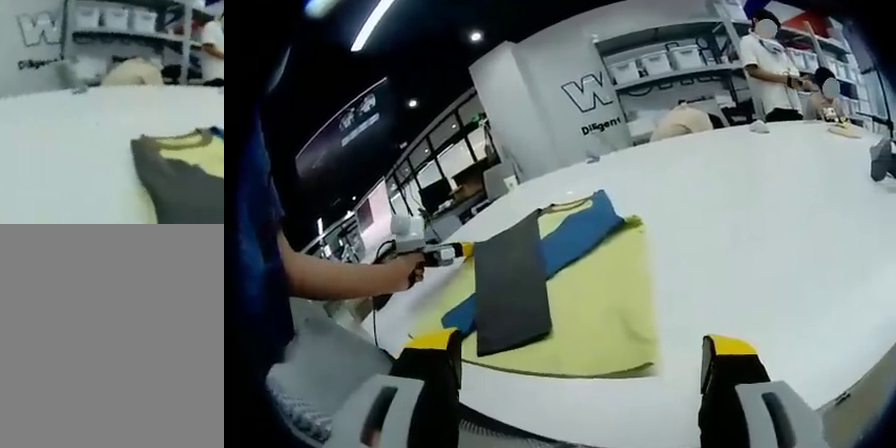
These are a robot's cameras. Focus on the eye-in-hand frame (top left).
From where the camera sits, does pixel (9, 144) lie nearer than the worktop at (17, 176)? no
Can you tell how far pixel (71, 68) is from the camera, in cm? About 111.8 cm from the camera.
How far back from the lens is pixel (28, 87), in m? The camera is 2.392 m from pixel (28, 87).
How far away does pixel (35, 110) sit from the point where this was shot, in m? 0.551 m.
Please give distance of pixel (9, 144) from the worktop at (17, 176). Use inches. It's about 4.7 in.
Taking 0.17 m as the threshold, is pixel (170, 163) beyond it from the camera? yes
